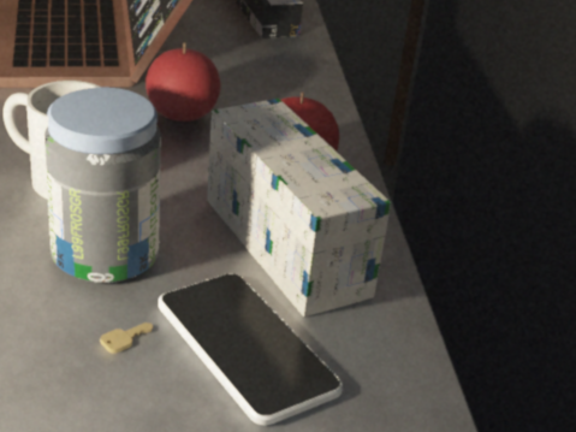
Depth reading at the key @ column 123, row 338?

0.718 meters.

Depth reading at pixel column 37, row 43?

1.096 meters.

Depth reading at pixel column 369, row 59?

2.814 meters.

Depth reading at pixel column 91, row 160?

0.710 meters.

Depth reading at pixel column 70, row 110?

0.731 meters.

Depth reading at the phone @ column 250, row 348?

0.716 meters.

